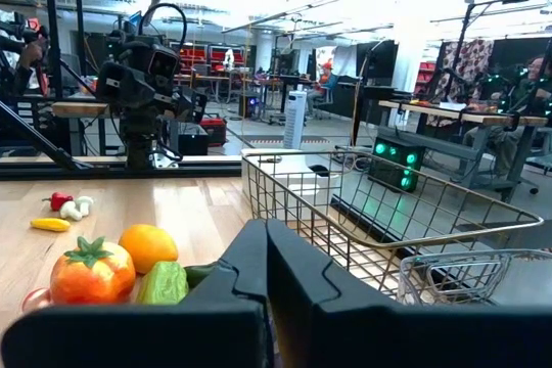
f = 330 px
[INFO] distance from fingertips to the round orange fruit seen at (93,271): 28 cm
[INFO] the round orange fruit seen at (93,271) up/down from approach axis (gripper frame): down 14 cm
